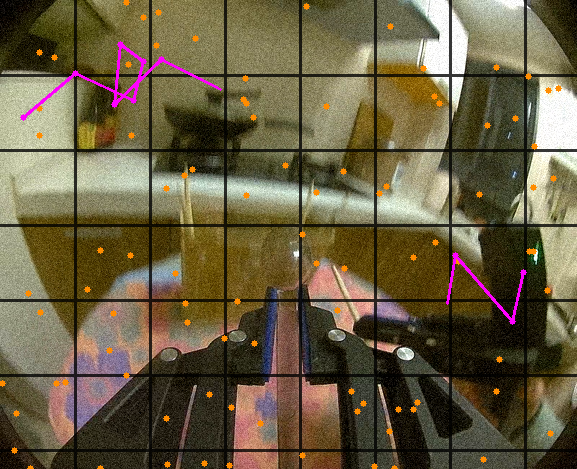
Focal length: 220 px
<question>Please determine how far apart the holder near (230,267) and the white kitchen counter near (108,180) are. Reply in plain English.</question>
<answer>My estimate is 33.9 cm.</answer>
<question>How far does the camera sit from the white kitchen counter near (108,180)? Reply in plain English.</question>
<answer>That's 32.0 cm.</answer>
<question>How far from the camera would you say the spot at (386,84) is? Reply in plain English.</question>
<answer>It's roughly 102.8 cm from the lens.</answer>
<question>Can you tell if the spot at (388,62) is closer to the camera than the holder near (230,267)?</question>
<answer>no</answer>
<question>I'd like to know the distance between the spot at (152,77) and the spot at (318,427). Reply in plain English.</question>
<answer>110.5 cm or so.</answer>
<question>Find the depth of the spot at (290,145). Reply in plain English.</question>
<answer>102.9 cm or so.</answer>
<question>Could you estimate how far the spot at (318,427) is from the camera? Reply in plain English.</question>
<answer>It's about 18.4 cm away.</answer>
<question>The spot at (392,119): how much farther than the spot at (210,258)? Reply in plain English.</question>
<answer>The spot at (392,119) is farther by 94.9 cm.</answer>
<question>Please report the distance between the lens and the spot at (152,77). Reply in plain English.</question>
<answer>The depth is 57.8 cm.</answer>
